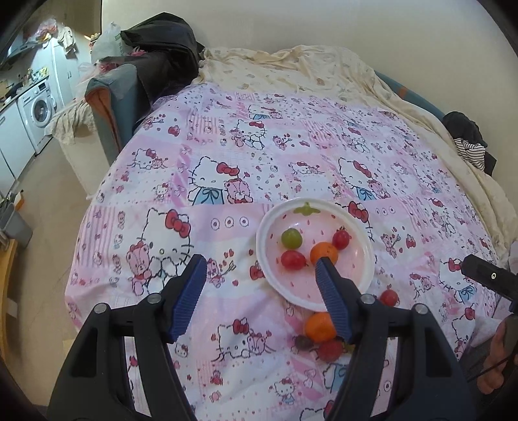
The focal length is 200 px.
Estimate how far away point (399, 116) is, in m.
0.774
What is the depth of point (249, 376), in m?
0.170
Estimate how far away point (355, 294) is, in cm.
7.7
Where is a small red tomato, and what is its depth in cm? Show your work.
Position in the image: (292, 259)
Opposite edges: (280, 260), (305, 260)
Size in pixels = 305 - 280 = 25 px
True size ≈ 3.6 cm
Distance from the camera = focal length · true size / size in pixels = 200 · 3.6 / 25 = 28.8 cm
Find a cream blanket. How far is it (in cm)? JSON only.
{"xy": [319, 70], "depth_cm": 105.2}
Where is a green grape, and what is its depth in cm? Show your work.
Position in the image: (290, 239)
Opposite edges: (286, 229), (296, 248)
Size in pixels = √((296 - 286)² + (248 - 229)²) = 21 px
True size ≈ 3.2 cm
Distance from the camera = focal length · true size / size in pixels = 200 · 3.2 / 21 = 30.5 cm
